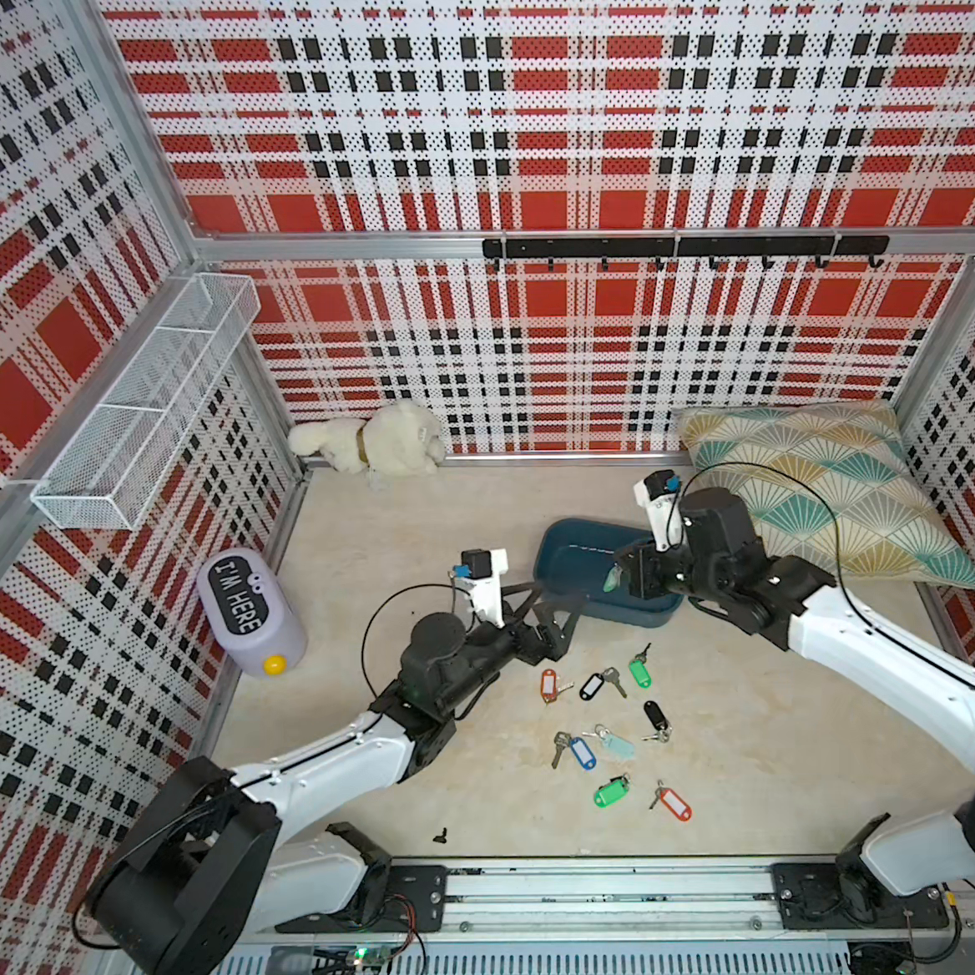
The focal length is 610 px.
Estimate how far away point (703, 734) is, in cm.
89.0
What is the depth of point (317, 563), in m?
1.089
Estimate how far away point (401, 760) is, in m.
0.599
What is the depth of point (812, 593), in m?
0.562
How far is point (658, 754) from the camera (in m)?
0.871
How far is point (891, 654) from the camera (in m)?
0.501
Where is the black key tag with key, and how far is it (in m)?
(651, 711), 0.902 m
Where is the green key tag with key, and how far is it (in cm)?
(637, 664), 95.1 cm
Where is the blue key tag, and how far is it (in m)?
(585, 759), 0.861 m
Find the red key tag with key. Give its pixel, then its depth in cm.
(671, 800), 82.0 cm
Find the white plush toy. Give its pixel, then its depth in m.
(401, 436), 1.136 m
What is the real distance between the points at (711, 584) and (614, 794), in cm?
38.4
